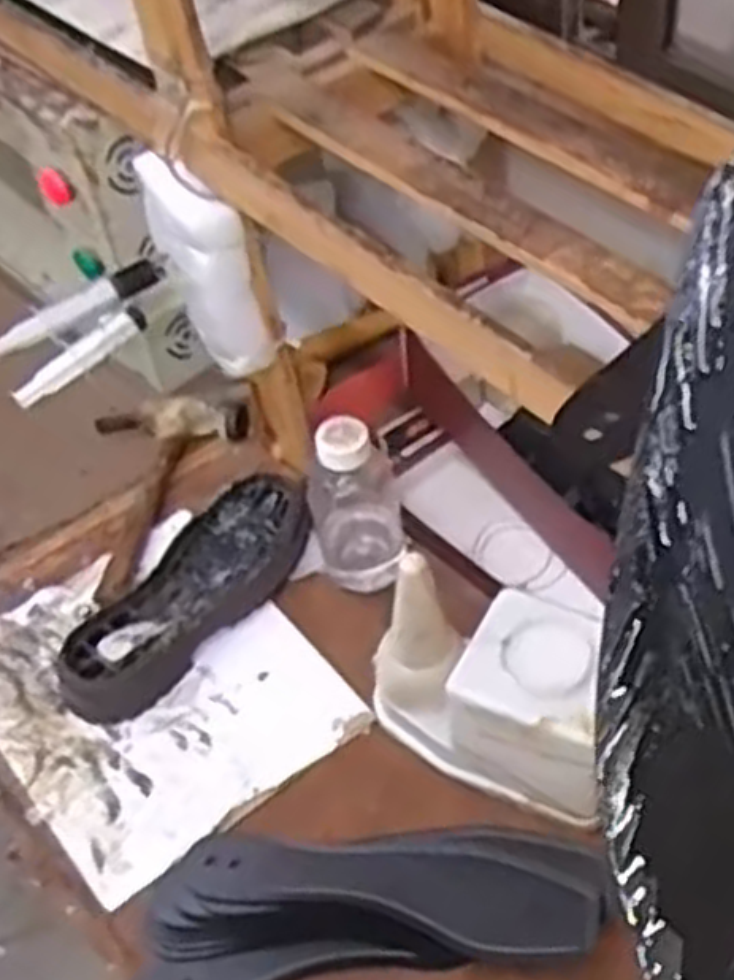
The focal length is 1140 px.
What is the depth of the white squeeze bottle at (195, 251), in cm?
87.1
